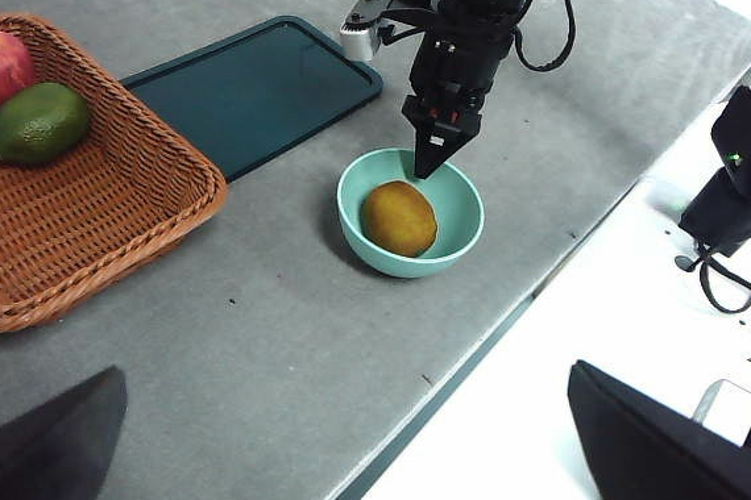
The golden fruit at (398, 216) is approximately 6.7 centimeters in width.
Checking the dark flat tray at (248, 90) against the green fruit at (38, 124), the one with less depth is the green fruit.
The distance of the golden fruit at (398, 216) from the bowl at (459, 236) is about 5.4 centimeters.
